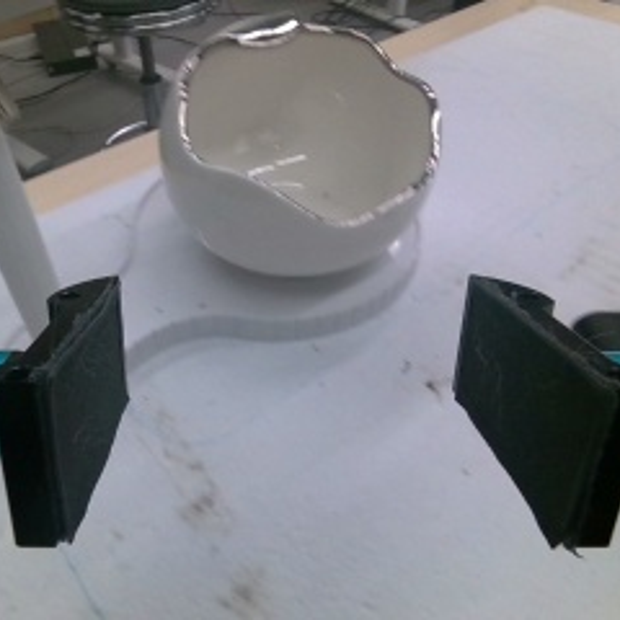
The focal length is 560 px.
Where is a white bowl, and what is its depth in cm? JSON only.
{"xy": [303, 143], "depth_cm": 32.1}
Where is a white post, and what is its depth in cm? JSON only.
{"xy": [1, 205], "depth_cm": 19.9}
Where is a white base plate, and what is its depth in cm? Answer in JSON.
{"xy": [264, 321], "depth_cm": 27.7}
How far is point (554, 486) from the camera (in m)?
0.080
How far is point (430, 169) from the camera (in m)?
0.258
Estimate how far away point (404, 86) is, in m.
0.281
